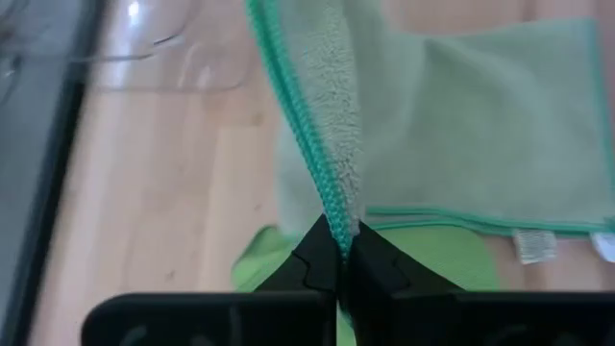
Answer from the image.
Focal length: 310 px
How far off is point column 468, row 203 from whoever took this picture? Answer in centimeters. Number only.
25.3
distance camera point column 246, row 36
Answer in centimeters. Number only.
34.0
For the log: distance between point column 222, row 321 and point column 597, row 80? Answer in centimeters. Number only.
32.9
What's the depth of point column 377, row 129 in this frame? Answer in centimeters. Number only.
27.2
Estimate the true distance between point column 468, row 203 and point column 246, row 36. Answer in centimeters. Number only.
28.0
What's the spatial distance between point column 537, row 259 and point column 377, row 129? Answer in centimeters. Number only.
16.0
